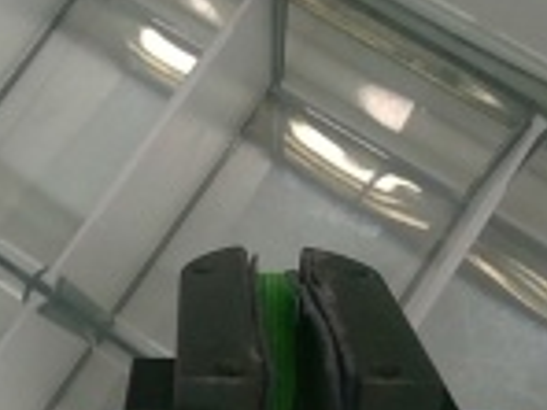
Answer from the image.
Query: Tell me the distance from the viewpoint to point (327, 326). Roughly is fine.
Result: 0.08m.
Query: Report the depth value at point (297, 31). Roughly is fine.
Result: 0.17m.
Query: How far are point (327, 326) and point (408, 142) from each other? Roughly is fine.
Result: 0.09m.
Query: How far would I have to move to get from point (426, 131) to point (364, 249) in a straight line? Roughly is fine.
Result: 0.03m.
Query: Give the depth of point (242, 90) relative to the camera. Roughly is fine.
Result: 0.15m.
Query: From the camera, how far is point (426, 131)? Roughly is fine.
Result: 0.17m.
